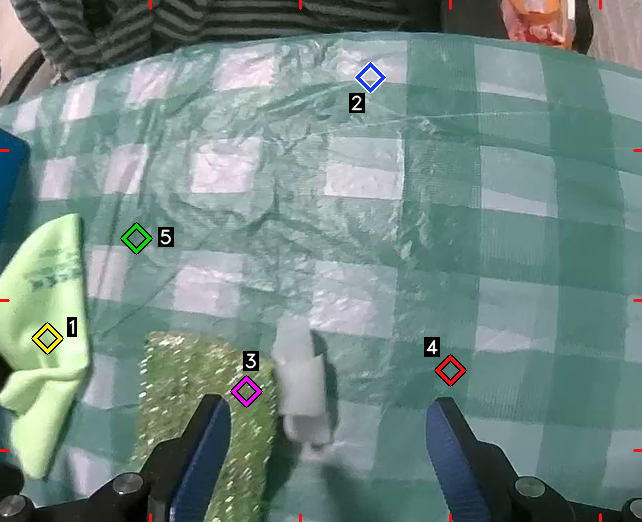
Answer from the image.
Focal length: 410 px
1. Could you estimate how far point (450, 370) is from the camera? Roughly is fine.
157 mm
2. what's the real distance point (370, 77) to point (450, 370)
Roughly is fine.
141 mm
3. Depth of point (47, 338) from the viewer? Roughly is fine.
200 mm
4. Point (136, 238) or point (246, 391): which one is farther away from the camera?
point (136, 238)
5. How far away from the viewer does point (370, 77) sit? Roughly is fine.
191 mm
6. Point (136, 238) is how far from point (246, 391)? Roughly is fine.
106 mm
